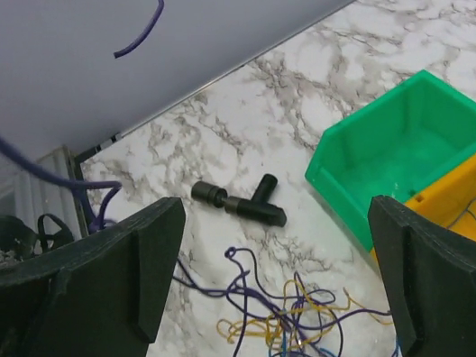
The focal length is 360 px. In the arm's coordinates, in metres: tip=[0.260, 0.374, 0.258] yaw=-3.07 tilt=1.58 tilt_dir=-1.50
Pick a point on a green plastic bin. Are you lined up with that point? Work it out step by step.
Green plastic bin: pixel (412, 134)
Spot straight below the gripper: (341, 344)
Error right in the image: about 0.117 m
Error up in the image: about 0.232 m
Image right, in the arm's axes = (cos(yaw), sin(yaw)) = (cos(-3.07), sin(-3.07)) = (-0.997, -0.072)
Image up, in the arm's axes = (-sin(yaw), cos(yaw)) = (0.072, -0.997)
Move = error right * image right + error up * image up = 0.117 * (-0.997, -0.072) + 0.232 * (0.072, -0.997) = (-0.100, -0.240) m
Goal = tip + move = (0.260, 0.374) + (-0.100, -0.240) = (0.160, 0.134) m
Distance to move = sqrt((-0.100)^2 + (-0.240)^2) = 0.260 m
Lined up (within 0.02 m)? 0.260 >= 0.02, so no
